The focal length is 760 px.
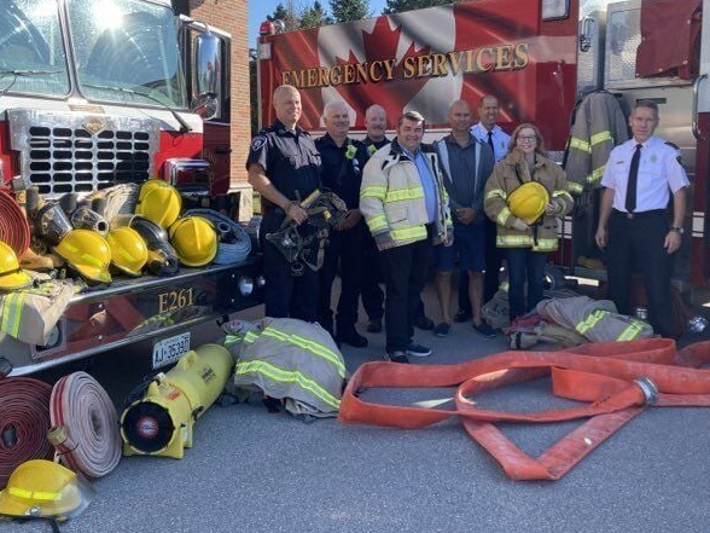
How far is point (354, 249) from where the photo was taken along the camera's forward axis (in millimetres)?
5506

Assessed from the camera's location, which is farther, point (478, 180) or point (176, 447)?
point (478, 180)

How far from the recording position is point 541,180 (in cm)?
559

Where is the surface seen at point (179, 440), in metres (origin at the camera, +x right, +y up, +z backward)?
(-0.83, -0.82, -3.63)

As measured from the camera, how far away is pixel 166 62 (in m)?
5.05

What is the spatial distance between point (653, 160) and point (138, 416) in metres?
3.75

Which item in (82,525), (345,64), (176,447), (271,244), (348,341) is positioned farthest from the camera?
(345,64)

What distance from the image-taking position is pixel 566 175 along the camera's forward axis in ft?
19.6

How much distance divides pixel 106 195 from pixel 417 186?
1.95 meters

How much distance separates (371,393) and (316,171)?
1502 mm

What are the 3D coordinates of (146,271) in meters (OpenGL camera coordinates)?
(-1.10, -0.02, -4.02)

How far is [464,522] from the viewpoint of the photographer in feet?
10.1

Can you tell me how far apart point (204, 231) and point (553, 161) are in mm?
2888

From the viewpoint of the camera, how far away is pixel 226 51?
5.54 metres

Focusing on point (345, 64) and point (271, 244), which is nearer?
point (271, 244)

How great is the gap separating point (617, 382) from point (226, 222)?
2.53m

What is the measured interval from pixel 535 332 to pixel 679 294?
1.12 m

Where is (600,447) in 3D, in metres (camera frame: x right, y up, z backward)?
(1.20, -0.88, -3.81)

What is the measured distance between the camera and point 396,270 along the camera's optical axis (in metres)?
5.05

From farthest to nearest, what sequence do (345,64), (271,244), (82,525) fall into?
1. (345,64)
2. (271,244)
3. (82,525)

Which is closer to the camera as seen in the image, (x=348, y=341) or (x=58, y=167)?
(x=58, y=167)

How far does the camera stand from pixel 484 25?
641cm

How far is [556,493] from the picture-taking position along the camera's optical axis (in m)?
3.32
